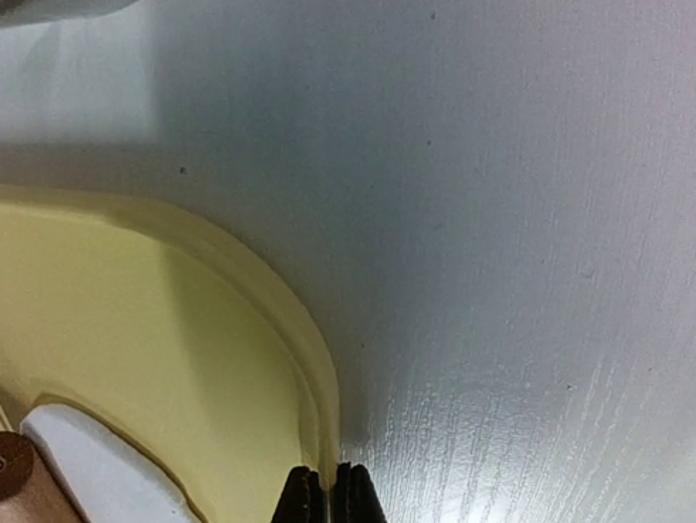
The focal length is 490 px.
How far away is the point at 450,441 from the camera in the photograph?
93 millimetres

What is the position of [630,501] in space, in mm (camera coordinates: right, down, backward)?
(65, 56, -91)

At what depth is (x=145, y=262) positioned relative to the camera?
3.50 inches

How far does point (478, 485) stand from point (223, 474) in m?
0.063

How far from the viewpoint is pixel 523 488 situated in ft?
0.311

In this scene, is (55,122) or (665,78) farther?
(55,122)

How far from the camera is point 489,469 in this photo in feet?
0.310

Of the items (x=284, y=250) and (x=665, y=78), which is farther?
(x=284, y=250)

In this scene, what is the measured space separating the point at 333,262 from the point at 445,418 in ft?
0.125

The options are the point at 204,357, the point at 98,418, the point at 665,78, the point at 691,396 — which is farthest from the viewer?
the point at 98,418

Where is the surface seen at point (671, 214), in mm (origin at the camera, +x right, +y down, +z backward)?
(48, -6, -62)

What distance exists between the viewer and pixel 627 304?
0.070 m

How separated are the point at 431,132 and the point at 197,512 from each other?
128mm

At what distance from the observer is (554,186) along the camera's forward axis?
2.55 inches

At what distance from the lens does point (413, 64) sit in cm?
6.2

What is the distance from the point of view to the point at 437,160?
0.068 m

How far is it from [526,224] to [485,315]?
1.7cm

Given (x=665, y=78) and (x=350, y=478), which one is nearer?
(x=665, y=78)

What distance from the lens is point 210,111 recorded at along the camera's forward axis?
0.238 feet

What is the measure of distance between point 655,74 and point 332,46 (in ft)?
0.148

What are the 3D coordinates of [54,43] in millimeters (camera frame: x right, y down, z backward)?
(-55, -40, -73)

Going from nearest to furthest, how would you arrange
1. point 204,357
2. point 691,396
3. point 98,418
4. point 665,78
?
point 665,78
point 691,396
point 204,357
point 98,418
